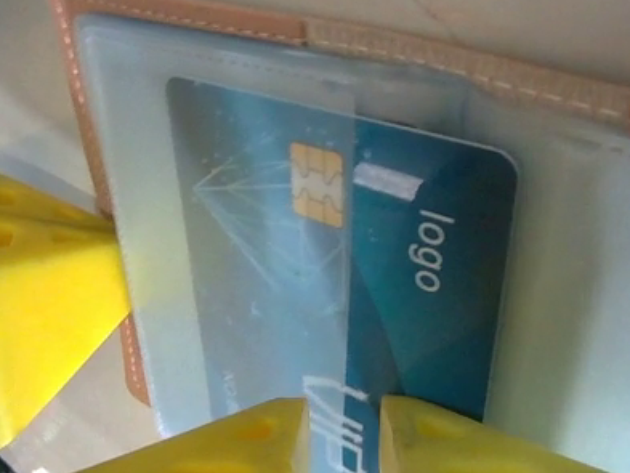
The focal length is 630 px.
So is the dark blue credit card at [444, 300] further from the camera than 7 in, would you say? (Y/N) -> N.
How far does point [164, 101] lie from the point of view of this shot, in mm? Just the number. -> 98
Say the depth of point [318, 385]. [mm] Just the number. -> 103
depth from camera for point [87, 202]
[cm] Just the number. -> 15.2
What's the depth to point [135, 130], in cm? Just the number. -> 10.6
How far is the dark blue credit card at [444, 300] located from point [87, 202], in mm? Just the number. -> 101
